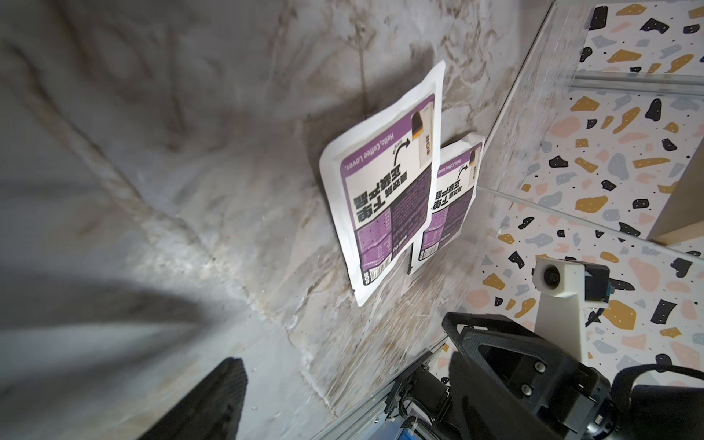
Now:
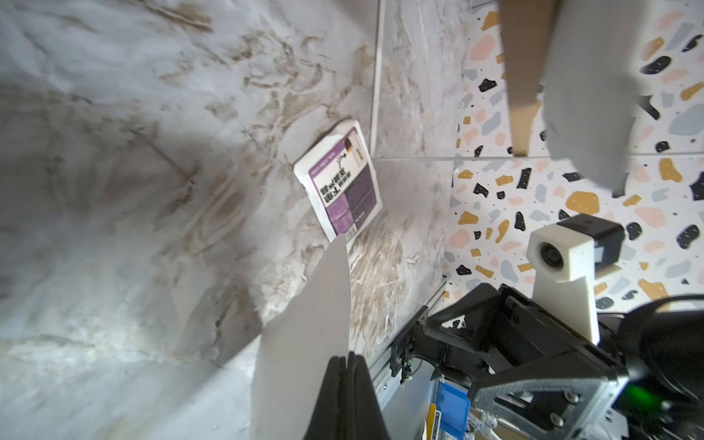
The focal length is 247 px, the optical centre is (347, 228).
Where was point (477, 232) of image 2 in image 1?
[499, 299]
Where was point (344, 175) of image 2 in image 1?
[457, 188]
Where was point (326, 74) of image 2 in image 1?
[484, 76]
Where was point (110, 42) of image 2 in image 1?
out of view
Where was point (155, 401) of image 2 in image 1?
[227, 354]
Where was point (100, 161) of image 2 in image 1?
[320, 41]
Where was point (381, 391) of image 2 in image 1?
[372, 423]
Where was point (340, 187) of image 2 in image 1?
[449, 199]
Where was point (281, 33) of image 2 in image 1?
[482, 10]
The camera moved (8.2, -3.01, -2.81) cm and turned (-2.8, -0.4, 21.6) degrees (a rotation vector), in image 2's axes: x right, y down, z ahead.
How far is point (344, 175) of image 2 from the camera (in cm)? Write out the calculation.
Same point in image 1: (457, 188)
Lens distortion: small
With the camera's turn undone = (457, 188) rotated by (2.8, 0.4, -21.6) degrees = (435, 137)
Shift in x = 435 - 344 = 91 px
Pixels from centre = 435 - 347 = 88 px
Depth = (focal length × move right - pixels from centre × move ahead) / shift = (247 × 8.2 - 88 × (-2.81)) / 91 = (2025.4 - (-247.28)) / 91 = 2272.68 / 91 = 25.0 cm
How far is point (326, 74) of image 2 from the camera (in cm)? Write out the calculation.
Same point in image 1: (484, 76)
Lens distortion: small, but non-square pixels can throw off triangulation
Depth ≈ 22.7 cm
